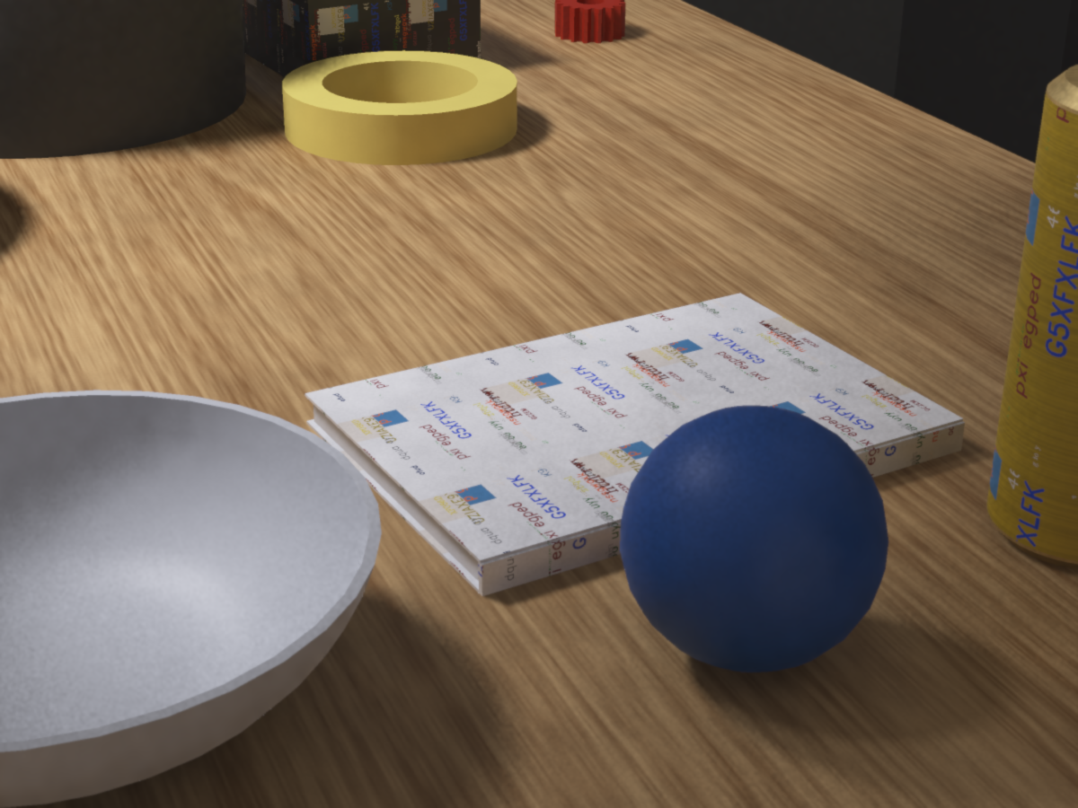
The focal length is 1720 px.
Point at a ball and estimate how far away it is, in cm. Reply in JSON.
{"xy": [754, 539], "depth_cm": 39.8}
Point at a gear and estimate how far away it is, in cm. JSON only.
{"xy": [589, 20], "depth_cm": 99.7}
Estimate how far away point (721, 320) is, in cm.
61.0
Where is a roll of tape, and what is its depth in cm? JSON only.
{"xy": [400, 124], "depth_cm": 78.9}
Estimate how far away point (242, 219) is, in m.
0.73
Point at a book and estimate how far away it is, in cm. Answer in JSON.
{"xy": [587, 420], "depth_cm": 53.9}
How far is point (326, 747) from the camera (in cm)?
40.7
